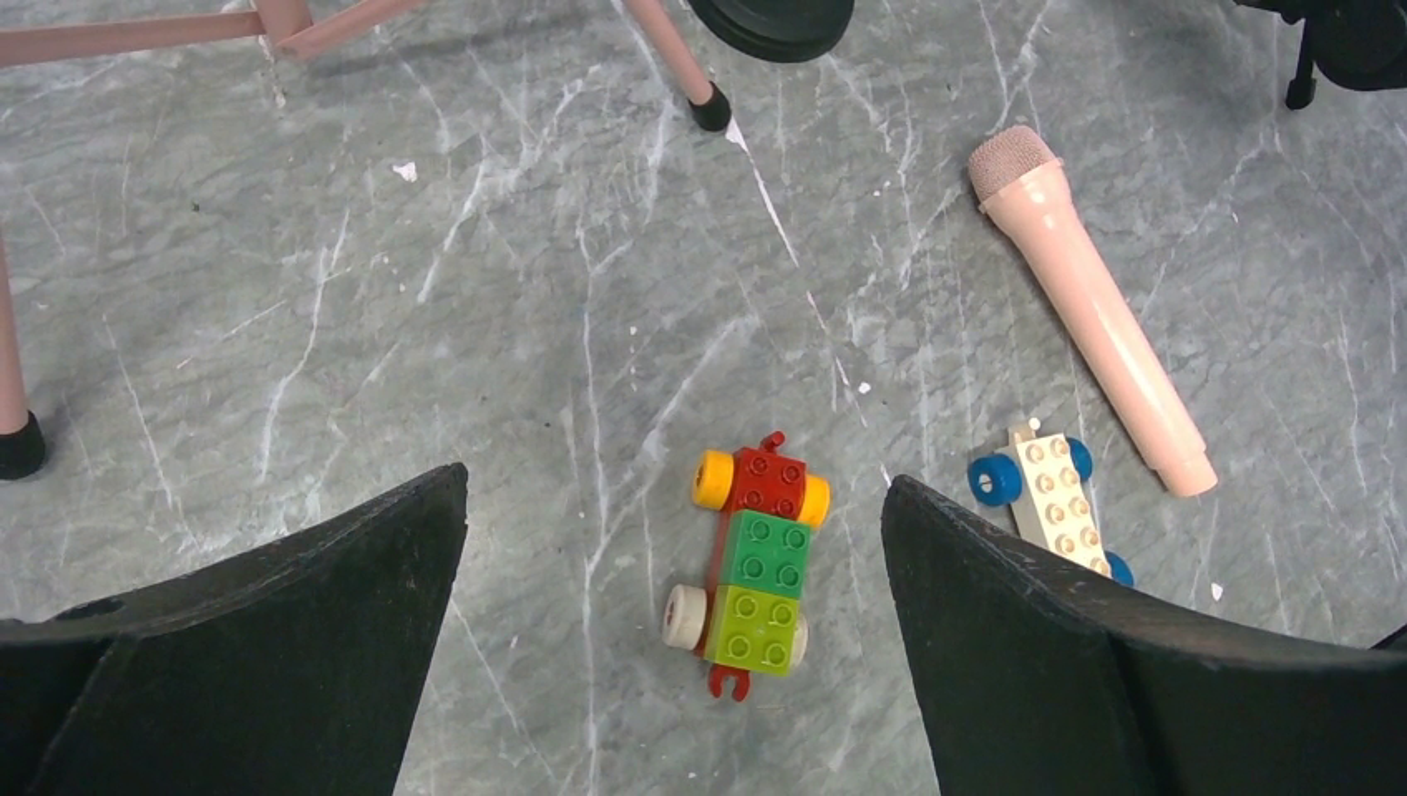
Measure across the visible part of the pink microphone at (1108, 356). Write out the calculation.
Real size: about 23.0 cm
Edges: (995, 137), (1179, 494)
Size in pixels = sqrt((1179 - 995)^2 + (494 - 137)^2) = 402 px
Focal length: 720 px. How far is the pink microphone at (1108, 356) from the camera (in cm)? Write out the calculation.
Distance = focal length * real size / size in pixels = 720 * 23.0 / 402 = 41.2 cm
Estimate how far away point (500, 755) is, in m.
0.301
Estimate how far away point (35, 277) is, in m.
0.300
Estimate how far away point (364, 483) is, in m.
0.313
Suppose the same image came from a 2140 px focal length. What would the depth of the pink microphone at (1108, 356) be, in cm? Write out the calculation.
Distance = focal length * real size / size in pixels = 2140 * 23.0 / 402 = 122.4 cm
